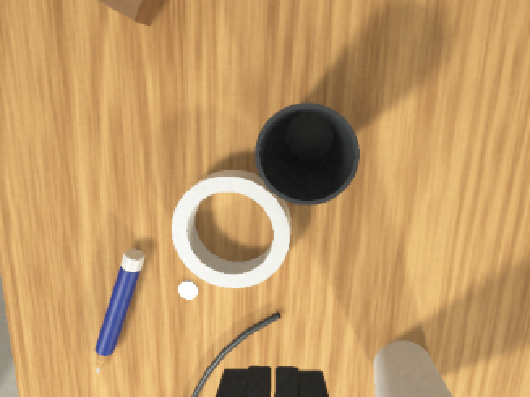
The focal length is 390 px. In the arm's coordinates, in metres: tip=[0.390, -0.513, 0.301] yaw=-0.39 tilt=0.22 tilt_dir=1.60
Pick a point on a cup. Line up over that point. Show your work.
Cup: at (307, 154)
Where the gripper would land: (303, 178)
Gap right in the image ≈ 0.002 m
Gap up in the image ≈ 0.009 m
Image right, in the arm's axes = (cos(yaw), sin(yaw)) = (cos(-0.39), sin(-0.39)) = (0.925, -0.380)
Image up, in the arm's axes = (-sin(yaw), cos(yaw)) = (0.380, 0.925)
Move = gap right × image right + gap up × image up = 0.002 × (0.925, -0.380) + 0.009 × (0.380, 0.925) = (0.005, 0.008) m
New position = tip + move = (0.390, -0.513) + (0.005, 0.008) = (0.395, -0.505) m
Distance to move = √(0.005² + 0.008²) = 0.009 m
Lined up already (within 0.02 m)? 0.009 < 0.02, so yes
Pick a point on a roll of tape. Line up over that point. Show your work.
Roll of tape: at (211, 261)
Where the gripper would land: (303, 178)
Gap right in the image ≈ -0.081 m
Gap up in the image ≈ -0.090 m
Image right, in the arm's axes = (cos(yaw), sin(yaw)) = (cos(-0.39), sin(-0.39)) = (0.925, -0.380)
Image up, in the arm's axes = (-sin(yaw), cos(yaw)) = (0.380, 0.925)
Move = gap right × image right + gap up × image up = -0.081 × (0.925, -0.380) + (-0.090) × (0.380, 0.925) = (-0.109, -0.052) m
New position = tip + move = (0.390, -0.513) + (-0.109, -0.052) = (0.281, -0.565) m
Distance to move = √((-0.109)² + (-0.052)²) = 0.121 m
Lined up already (within 0.02 m)? 0.121 ≥ 0.02, so no
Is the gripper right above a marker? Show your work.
Marker: at (119, 305)
Where the gripper would land: (303, 178)
Gap right in the image ≈ -0.170 m
Gap up in the image ≈ -0.140 m
Image right, in the arm's axes = (cos(yaw), sin(yaw)) = (cos(-0.39), sin(-0.39)) = (0.925, -0.380)
Image up, in the arm's axes = (-sin(yaw), cos(yaw)) = (0.380, 0.925)
Move = gap right × image right + gap up × image up = -0.170 × (0.925, -0.380) + (-0.140) × (0.380, 0.925) = (-0.210, -0.065) m
New position = tip + move = (0.390, -0.513) + (-0.210, -0.065) = (0.180, -0.578) m
Distance to move = √((-0.210)² + (-0.065)²) = 0.220 m
Lined up (within 0.02 m)? 0.220 ≥ 0.02, so no
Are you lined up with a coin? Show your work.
Coin: at (188, 289)
Where the gripper would land: (303, 178)
Gap right in the image ≈ -0.107 m
Gap up in the image ≈ -0.127 m
Image right, in the arm's axes = (cos(yaw), sin(yaw)) = (cos(-0.39), sin(-0.39)) = (0.925, -0.380)
Image up, in the arm's axes = (-sin(yaw), cos(yaw)) = (0.380, 0.925)
Move = gap right × image right + gap up × image up = -0.107 × (0.925, -0.380) + (-0.127) × (0.380, 0.925) = (-0.147, -0.077) m
New position = tip + move = (0.390, -0.513) + (-0.147, -0.077) = (0.243, -0.590) m
Distance to move = √((-0.147)² + (-0.077)²) = 0.166 m
Lined up (within 0.02 m)? 0.166 ≥ 0.02, so no
